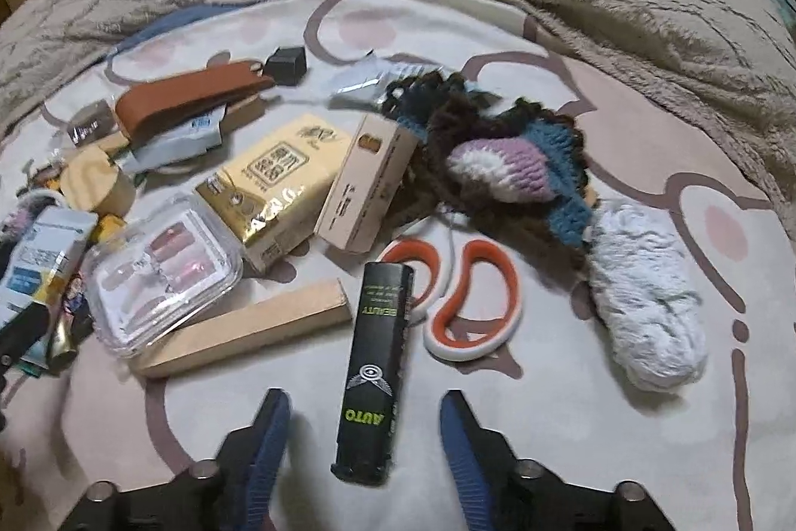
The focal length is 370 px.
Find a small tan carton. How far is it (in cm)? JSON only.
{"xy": [363, 187], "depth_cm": 13.7}
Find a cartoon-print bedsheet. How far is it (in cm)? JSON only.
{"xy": [582, 440], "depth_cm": 11.6}
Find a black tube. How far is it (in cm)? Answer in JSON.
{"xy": [375, 366], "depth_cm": 12.5}
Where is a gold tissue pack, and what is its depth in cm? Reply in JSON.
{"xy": [274, 193], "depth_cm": 14.7}
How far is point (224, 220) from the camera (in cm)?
14.6
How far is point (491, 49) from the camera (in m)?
0.21
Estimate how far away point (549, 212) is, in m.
0.13
